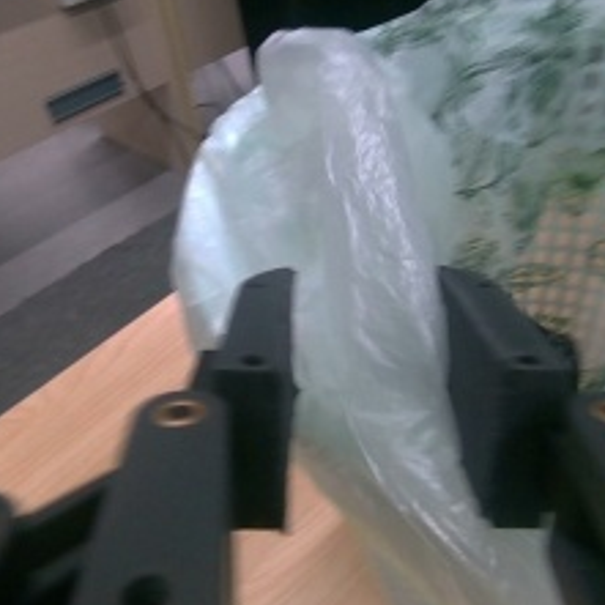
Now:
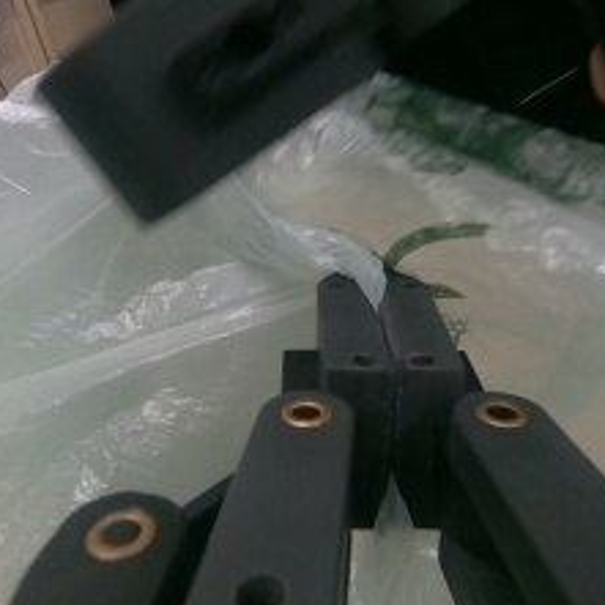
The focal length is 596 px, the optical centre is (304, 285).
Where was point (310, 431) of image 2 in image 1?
on the gripper
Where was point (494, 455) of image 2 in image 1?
on the gripper
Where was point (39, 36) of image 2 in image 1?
[162, 4]
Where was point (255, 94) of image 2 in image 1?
moved
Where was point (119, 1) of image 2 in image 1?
out of view
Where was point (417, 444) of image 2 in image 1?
on the gripper
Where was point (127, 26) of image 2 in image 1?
moved
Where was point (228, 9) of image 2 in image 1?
moved
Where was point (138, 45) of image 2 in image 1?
moved
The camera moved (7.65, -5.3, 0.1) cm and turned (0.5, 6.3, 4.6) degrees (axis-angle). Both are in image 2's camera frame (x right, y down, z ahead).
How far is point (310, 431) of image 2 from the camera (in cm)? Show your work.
Same point in image 1: it moves with the camera, so can't triangulate
Estimated depth ≈ 6.7 cm
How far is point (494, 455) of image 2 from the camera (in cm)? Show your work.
Same point in image 1: it moves with the camera, so can't triangulate
Estimated depth ≈ 6.2 cm
